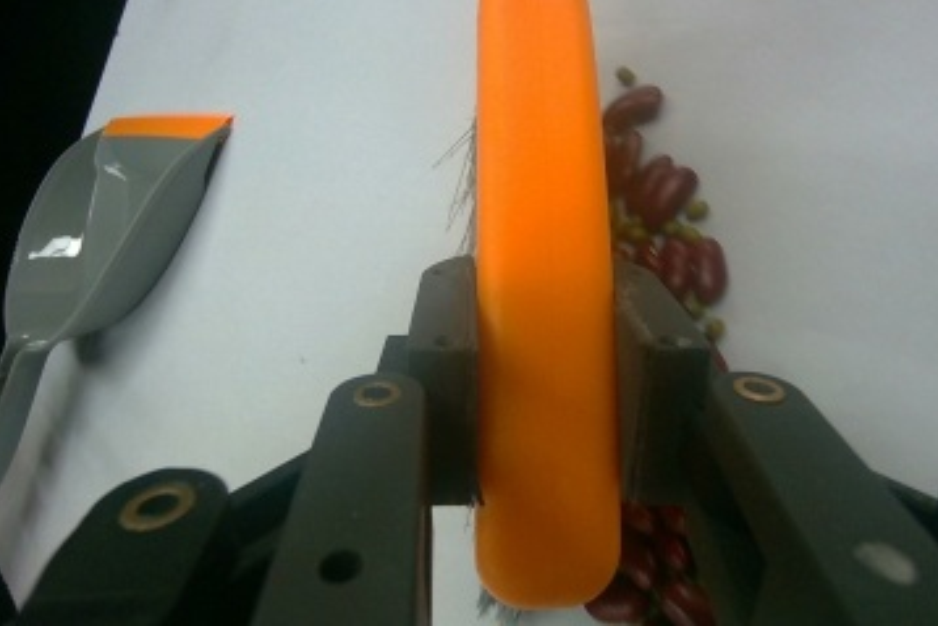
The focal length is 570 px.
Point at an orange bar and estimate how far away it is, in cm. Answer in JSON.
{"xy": [548, 454], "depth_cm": 8.7}
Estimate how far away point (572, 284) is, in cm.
9.0
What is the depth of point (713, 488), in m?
0.073
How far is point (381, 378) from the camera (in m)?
0.077
